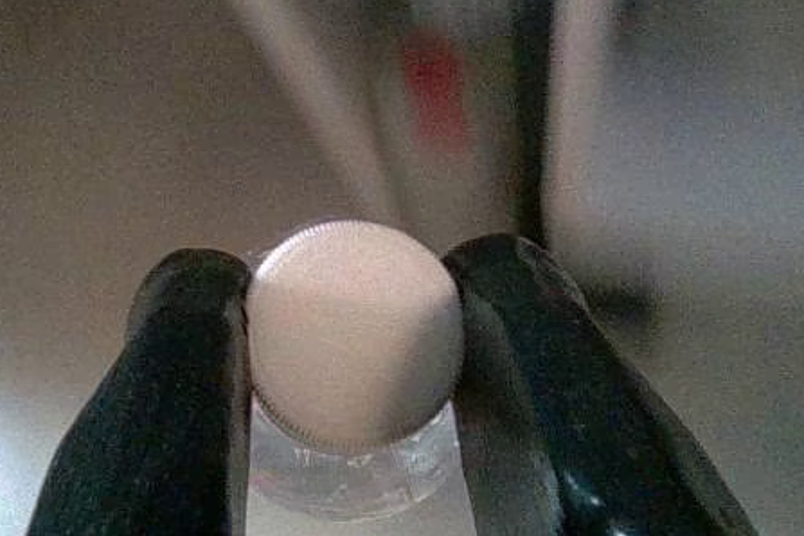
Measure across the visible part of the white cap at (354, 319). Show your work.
Real span ~ 2.7 cm
Edges: (354, 222), (354, 450)
Span in the image = 450 - 222 = 228 px
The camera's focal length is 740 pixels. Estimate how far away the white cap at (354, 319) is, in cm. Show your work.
Depth = focal length * real span / span in the image = 740 * 2.7 / 228 = 8.8 cm
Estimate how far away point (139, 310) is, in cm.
8.3
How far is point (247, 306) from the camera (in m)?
0.088
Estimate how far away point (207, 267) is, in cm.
8.8
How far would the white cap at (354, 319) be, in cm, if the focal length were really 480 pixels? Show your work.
Depth = focal length * real span / span in the image = 480 * 2.7 / 228 = 5.7 cm
